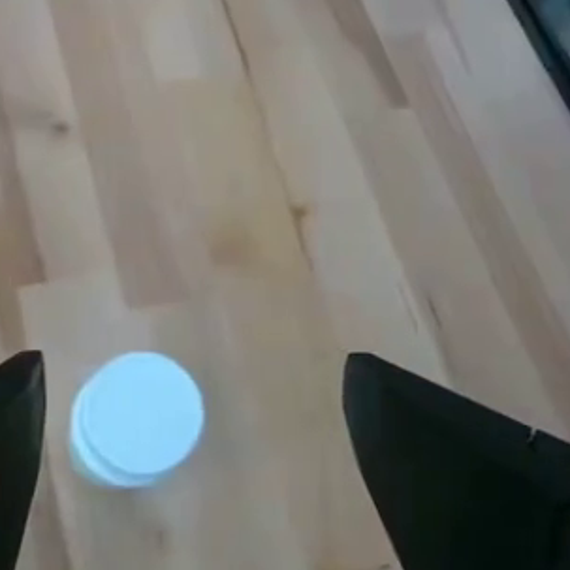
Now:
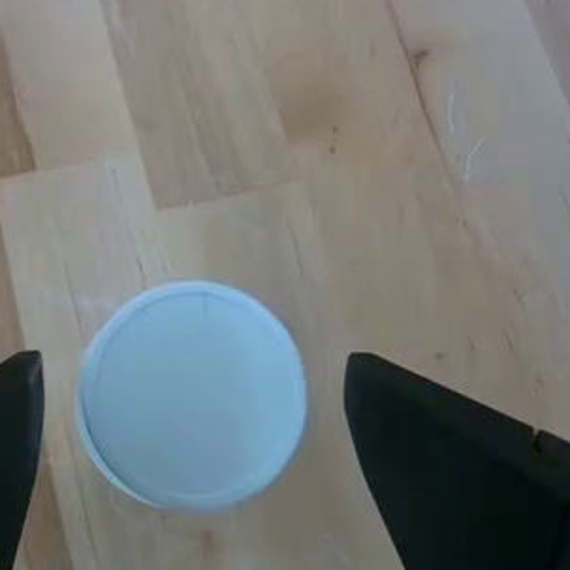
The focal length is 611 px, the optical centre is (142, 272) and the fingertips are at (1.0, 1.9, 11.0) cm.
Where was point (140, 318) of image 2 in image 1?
[115, 375]
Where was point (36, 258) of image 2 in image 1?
[45, 340]
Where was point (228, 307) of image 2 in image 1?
[170, 372]
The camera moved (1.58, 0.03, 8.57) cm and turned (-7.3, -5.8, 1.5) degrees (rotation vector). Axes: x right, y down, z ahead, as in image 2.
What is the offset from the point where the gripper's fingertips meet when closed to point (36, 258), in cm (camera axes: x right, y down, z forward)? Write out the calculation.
In image 1: (45, 340)
Lens distortion: small
Corrected for the turn = (45, 340) rotated by (7.3, 5.8, -1.5) degrees = (109, 263)
Disparity in x = 109 - 36 = 73 px
Pixels from centre = 109 - 142 = -33 px
Depth = (focal length * move right - pixels from centre * move ahead) / disparity = (611 * 1.58 - (-33) * 8.57) / 73 = (965.38 - (-282.81)) / 73 = 1248.19 / 73 = 17.1 cm
Right of the camera = (x - centre x) * depth / focal length = (36 - 142) * 17.1 / 611 = -3.0 cm
Down from the camera = (y - centre y) * depth / focal length = (258 - 272) * 17.1 / 611 = -0.4 cm
Offset = (right, down, depth) - fingertips = (-3.0, -0.4, 17.1) - (1.0, 1.9, 11.0) = (-4.0, -2.3, 6.1) cm
Would closing now pinch that exact spot? no
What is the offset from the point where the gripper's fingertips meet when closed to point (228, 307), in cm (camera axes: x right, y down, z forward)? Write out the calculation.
In image 1: (170, 372)
Lens distortion: small
Corrected for the turn = (170, 372) rotated by (7.3, 5.8, -1.5) degrees = (233, 292)
Disparity in y = 292 - 307 = -15 px
Pixels from centre = 292 - 272 = 20 px
Depth = (focal length * move down - pixels from centre * move ahead) / disparity = (611 * 0.03 - 20 * 8.57) / (-15) = (18.33 - 171.4) / (-15) = -153.07 / (-15) = 10.2 cm
Right of the camera = (x - centre x) * depth / focal length = (228 - 142) * 10.2 / 611 = 1.4 cm
Down from the camera = (y - centre y) * depth / focal length = (307 - 272) * 10.2 / 611 = 0.6 cm
Offset = (right, down, depth) - fingertips = (1.4, 0.6, 10.2) - (1.0, 1.9, 11.0) = (0.4, -1.3, -0.8) cm
Would closing now pinch that exact spot? maybe
